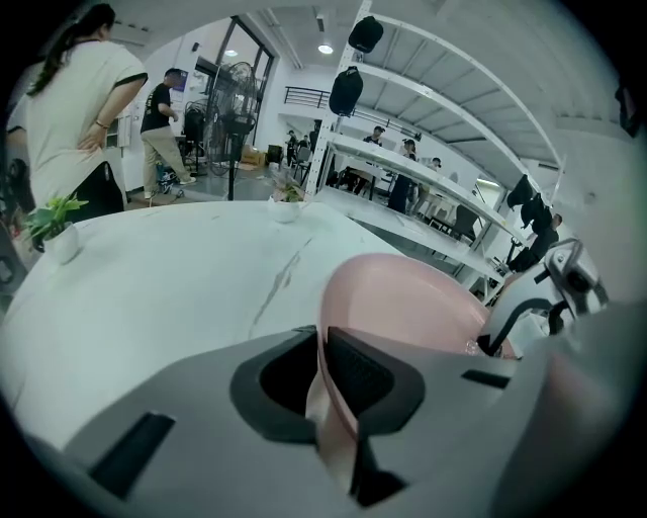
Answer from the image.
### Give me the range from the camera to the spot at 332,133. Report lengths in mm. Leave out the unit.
665

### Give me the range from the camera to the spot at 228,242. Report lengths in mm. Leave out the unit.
197

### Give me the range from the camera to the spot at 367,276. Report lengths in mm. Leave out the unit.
182

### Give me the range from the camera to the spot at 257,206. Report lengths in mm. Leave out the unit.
322

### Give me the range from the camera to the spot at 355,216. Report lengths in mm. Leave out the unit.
880

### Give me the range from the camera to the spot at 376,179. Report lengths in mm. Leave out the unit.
1951

